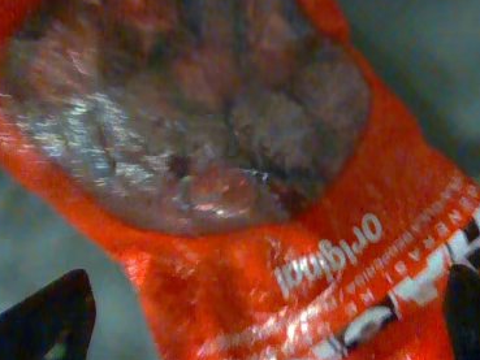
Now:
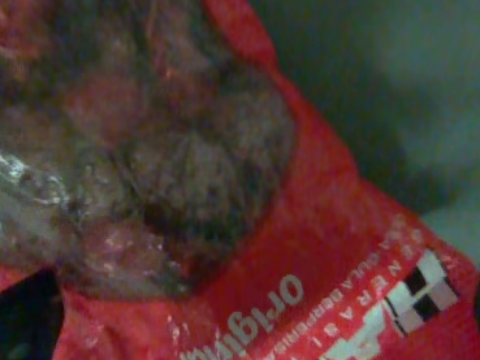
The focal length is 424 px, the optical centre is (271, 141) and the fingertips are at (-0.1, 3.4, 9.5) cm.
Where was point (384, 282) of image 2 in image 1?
[445, 229]
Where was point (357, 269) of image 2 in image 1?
[423, 215]
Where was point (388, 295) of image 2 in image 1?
[448, 241]
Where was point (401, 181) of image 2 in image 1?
[453, 147]
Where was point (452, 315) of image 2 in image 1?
out of view
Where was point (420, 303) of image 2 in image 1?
[473, 254]
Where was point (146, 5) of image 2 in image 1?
out of view
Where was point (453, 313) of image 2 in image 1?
out of view
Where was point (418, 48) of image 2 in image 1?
[470, 34]
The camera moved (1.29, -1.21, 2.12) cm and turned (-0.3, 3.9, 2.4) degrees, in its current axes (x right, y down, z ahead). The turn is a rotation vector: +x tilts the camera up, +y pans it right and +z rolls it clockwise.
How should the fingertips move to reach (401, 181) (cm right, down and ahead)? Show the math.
Same point in image 1: (453, 147)
Lens distortion: small
Without the rotation = (453, 147) rotated by (0.3, -3.9, -2.4) degrees = (420, 138)
Disparity in y = 138 - 181 = -43 px
Pixels from centre = 138 - 141 = -3 px
Depth = (focal length × move down - pixels from centre × move ahead) / disparity = (424 × (-1.21) - (-3) × 2.12) / (-43) = (-513.04 - (-6.36)) / (-43) = -506.68 / (-43) = 11.8 cm
Right of the camera = (x - centre x) × depth / focal length = (401 - 271) × 11.8 / 424 = 3.6 cm
Down from the camera = (y - centre y) × depth / focal length = (181 - 141) × 11.8 / 424 = 1.1 cm
From the fingertips = (right, down, depth) - fingertips = (3.6, 1.1, 11.8) - (-0.1, 3.4, 9.5) = (3.7, -2.3, 2.3) cm
Between the fingers? no
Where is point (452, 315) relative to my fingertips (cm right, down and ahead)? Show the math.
Same point in image 1: out of view, so can't triangulate
Depth ≈ 9.5 cm
Right of the camera = (x - centre x) × depth / focal length = (452 - 271) × 9.5 / 424 = 4.1 cm
Down from the camera = (y - centre y) × depth / focal length = (315 - 141) × 9.5 / 424 = 3.9 cm
From the fingertips = (right, down, depth) - fingertips = (4.1, 3.9, 9.5) - (-0.1, 3.4, 9.5) = (4.2, 0.5, 0.0) cm
Between the fingers? maybe
